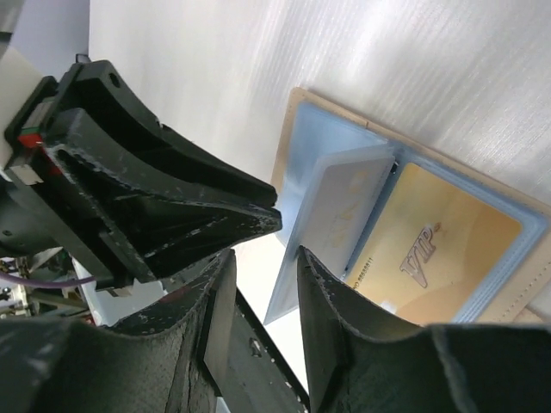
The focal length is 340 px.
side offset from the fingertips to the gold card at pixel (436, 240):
right 0.08m
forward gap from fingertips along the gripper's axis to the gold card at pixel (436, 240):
0.01m
